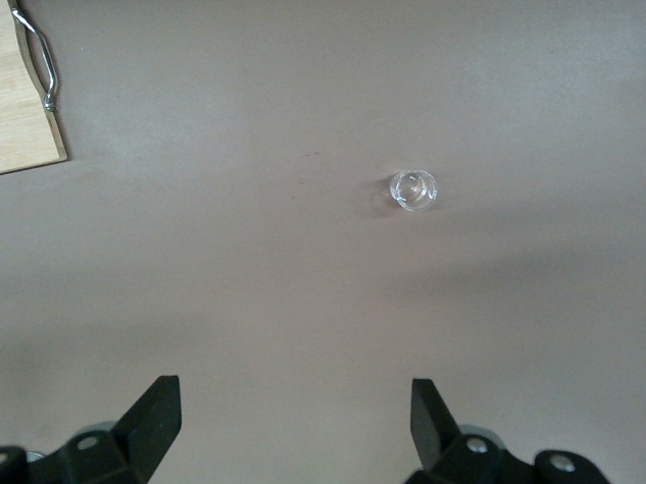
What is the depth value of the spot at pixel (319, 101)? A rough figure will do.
Roughly 49 cm.
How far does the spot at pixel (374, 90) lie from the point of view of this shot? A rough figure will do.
49 cm.
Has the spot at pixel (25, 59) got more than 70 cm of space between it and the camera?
no
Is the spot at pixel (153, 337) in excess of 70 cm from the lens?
no
